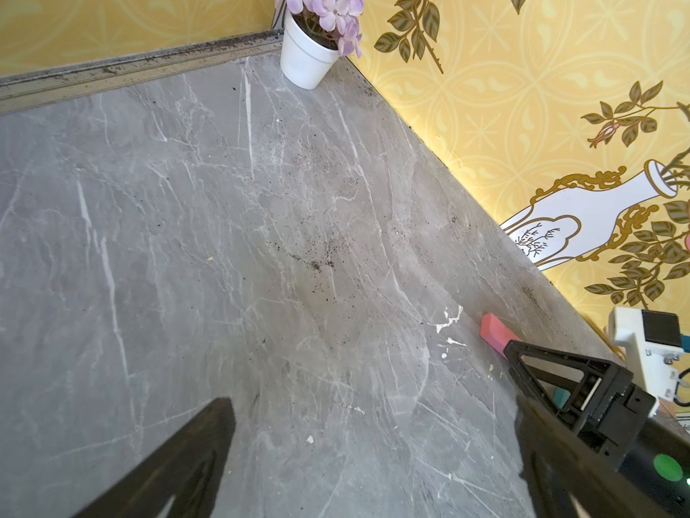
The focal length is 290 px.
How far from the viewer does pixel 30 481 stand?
14.4cm

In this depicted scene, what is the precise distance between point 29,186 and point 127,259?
0.07 m

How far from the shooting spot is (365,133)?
390 millimetres

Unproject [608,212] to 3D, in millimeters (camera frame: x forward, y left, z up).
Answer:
(424, -421, 70)

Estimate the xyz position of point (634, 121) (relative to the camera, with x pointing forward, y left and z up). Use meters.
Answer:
(0.353, -0.392, 0.174)

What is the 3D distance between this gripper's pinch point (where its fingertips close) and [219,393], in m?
0.13

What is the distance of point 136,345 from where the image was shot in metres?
0.18

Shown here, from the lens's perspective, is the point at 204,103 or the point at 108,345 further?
the point at 204,103

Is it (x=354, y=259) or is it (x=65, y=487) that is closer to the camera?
(x=65, y=487)

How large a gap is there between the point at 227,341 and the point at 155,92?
0.682 ft

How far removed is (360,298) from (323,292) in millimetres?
39

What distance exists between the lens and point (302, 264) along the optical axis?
0.26 m

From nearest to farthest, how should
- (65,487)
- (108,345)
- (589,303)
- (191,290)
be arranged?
(65,487) < (108,345) < (191,290) < (589,303)

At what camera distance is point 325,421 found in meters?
0.21

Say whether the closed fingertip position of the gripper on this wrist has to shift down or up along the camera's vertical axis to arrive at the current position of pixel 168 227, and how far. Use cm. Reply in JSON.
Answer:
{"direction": "up", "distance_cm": 6.9}

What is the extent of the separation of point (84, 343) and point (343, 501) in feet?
0.59

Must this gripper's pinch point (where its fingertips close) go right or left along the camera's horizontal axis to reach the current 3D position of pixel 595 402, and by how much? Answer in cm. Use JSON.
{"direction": "right", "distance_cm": 16.5}

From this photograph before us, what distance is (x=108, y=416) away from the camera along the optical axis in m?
0.16

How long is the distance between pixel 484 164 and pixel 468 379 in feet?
1.12

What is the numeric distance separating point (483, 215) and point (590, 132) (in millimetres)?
178

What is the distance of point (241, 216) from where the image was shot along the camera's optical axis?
24.8 cm

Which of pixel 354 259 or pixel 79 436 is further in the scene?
pixel 354 259

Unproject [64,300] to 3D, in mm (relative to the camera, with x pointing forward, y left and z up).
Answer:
(174, 154, -21)

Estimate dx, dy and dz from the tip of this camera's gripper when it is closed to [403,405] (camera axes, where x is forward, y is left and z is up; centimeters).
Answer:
(15.2, -4.2, -6.9)

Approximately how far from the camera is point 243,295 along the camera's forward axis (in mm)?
222

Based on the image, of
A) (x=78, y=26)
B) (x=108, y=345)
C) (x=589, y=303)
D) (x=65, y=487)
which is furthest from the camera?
(x=589, y=303)

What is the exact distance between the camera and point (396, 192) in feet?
1.22
